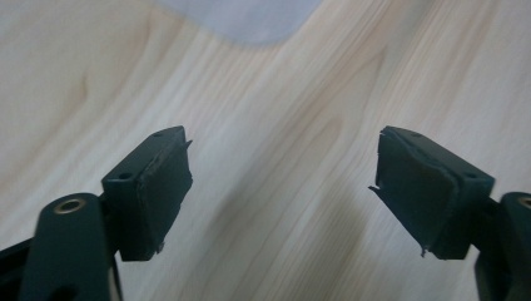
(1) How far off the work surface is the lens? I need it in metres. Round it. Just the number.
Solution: 0.12
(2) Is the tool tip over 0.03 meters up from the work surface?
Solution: Nope
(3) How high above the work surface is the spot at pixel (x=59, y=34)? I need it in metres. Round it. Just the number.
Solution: 0.00
